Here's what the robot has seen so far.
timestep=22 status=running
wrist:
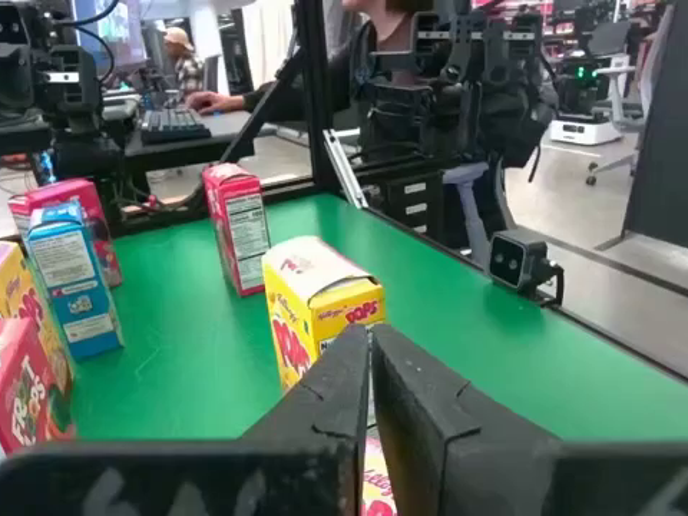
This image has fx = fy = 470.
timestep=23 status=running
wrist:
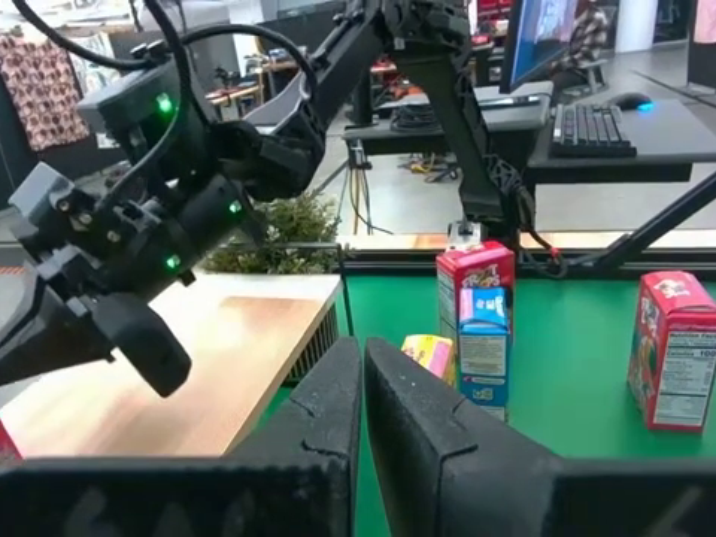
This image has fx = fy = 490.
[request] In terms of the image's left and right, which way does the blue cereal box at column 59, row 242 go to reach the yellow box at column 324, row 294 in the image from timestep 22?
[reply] right
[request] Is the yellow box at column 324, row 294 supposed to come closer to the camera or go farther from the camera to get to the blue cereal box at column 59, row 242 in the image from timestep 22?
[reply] farther
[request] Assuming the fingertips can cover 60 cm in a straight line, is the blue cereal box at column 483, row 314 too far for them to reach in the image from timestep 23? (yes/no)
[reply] No
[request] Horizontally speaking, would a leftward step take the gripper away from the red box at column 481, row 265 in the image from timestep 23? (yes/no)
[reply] Yes
